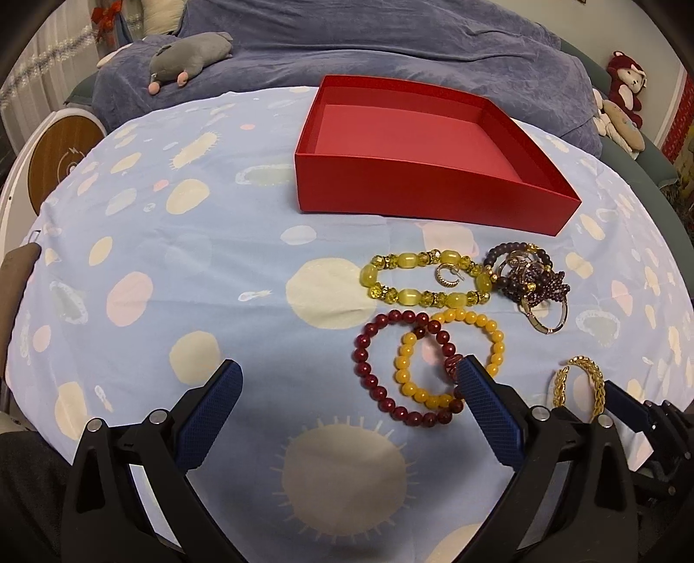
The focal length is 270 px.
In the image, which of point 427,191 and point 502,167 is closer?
point 427,191

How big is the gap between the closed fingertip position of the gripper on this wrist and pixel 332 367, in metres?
0.013

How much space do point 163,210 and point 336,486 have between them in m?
0.247

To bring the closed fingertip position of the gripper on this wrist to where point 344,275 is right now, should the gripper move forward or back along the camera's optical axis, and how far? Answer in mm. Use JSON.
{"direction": "forward", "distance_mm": 33}

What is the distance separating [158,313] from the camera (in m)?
0.142

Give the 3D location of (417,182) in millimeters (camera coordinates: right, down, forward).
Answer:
(46, -67, 166)

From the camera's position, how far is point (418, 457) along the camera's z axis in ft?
0.356

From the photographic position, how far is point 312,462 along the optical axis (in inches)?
4.16

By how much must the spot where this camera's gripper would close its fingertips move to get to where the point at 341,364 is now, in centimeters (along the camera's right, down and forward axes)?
(-0.3, 0.8, 0.4)

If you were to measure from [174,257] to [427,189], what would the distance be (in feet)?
0.615

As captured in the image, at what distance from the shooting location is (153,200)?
0.201m

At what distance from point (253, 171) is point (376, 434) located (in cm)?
22.9

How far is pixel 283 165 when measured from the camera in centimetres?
22.7

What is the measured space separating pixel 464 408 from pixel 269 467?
105mm

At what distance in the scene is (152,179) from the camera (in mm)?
221

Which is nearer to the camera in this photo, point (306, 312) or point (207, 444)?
point (207, 444)

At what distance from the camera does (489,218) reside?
19.0 cm

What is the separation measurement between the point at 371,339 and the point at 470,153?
0.257m

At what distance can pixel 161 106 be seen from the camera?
0.645 metres

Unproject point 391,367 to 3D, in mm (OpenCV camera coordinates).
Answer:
(23, 45, 135)

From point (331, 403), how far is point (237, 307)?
77 millimetres

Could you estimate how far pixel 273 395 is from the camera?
12.3cm

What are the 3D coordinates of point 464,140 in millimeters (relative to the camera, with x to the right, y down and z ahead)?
(148, -179, 282)

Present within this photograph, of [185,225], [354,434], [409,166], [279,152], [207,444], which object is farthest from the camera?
[279,152]

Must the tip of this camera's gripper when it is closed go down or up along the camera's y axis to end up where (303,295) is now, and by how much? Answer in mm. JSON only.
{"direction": "up", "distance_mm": 27}

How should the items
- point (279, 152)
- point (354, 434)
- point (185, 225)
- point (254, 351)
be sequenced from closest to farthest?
point (354, 434) → point (254, 351) → point (185, 225) → point (279, 152)

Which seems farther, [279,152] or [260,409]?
[279,152]
